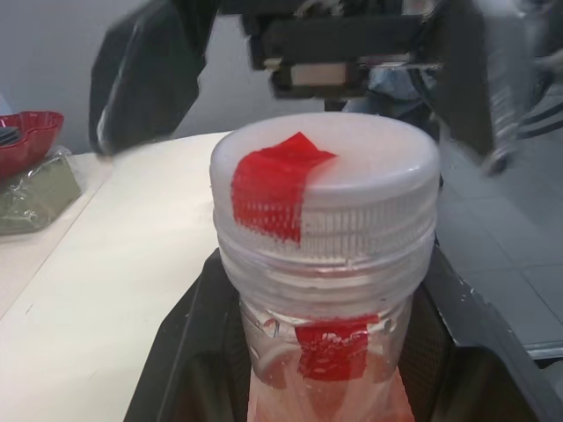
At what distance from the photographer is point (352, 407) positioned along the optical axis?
0.064 metres

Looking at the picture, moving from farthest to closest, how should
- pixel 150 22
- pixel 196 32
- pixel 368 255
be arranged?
pixel 196 32 > pixel 150 22 > pixel 368 255

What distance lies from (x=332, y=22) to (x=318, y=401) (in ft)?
0.341

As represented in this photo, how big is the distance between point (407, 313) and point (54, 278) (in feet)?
1.266

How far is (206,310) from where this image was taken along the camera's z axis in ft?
0.198

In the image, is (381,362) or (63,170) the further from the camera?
(63,170)

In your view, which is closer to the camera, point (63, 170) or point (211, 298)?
point (211, 298)

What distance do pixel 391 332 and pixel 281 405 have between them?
0.027 meters

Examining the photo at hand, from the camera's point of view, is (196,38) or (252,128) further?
(196,38)

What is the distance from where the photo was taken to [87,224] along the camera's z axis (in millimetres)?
431

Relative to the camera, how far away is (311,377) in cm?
6.1

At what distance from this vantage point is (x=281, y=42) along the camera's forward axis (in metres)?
0.115

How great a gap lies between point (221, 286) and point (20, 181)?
463mm

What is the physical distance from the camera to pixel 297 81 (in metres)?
0.126

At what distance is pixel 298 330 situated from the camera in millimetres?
57

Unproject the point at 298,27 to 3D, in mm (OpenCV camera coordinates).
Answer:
(6, -59, 111)

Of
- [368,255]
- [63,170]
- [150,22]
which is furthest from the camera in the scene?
[63,170]

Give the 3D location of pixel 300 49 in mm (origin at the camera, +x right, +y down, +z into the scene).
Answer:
(7, -54, 116)

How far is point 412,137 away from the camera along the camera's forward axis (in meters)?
0.064

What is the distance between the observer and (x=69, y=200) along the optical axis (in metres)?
0.479

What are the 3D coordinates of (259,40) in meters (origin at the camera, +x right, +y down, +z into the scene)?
(-0.007, -0.059, 0.119)

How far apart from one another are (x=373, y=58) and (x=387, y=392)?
0.097 m
